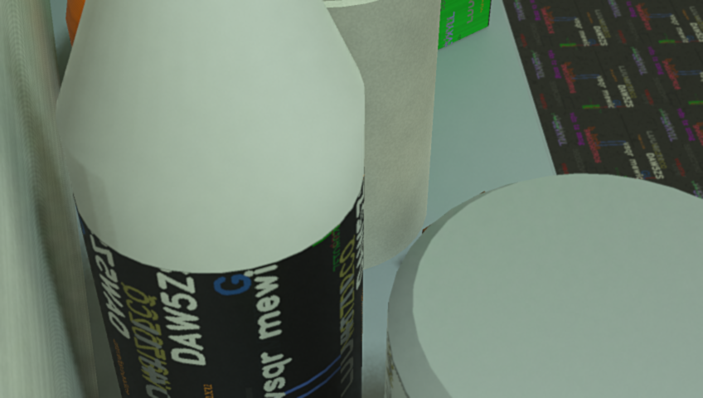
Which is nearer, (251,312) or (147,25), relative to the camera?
(147,25)

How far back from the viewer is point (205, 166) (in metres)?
0.169

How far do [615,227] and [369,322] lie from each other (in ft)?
0.453

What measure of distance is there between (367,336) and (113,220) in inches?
5.55

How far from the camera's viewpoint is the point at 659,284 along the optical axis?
0.175m

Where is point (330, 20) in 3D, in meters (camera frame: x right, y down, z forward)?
(-0.004, -0.031, 0.183)

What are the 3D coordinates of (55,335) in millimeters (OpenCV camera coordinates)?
(-57, 27, 206)

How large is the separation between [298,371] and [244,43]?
0.239 ft

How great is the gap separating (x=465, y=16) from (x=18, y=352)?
29.5cm

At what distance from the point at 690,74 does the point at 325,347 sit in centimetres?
187.6

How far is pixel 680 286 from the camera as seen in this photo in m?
0.175

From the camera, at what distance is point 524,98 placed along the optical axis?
393 millimetres

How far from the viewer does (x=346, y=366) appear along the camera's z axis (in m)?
0.223

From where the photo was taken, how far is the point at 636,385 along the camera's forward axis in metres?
0.160

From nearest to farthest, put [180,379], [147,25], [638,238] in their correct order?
[147,25], [638,238], [180,379]

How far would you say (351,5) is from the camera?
10.34 inches

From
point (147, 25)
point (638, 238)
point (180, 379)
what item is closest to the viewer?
point (147, 25)

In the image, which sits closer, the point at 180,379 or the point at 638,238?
the point at 638,238

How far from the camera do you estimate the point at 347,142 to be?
182 millimetres

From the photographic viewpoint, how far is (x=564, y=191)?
0.630 ft

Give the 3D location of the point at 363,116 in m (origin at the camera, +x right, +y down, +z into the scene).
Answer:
(0.002, -0.015, 0.190)

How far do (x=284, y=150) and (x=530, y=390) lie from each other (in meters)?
0.054

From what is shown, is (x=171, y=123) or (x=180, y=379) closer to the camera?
(x=171, y=123)
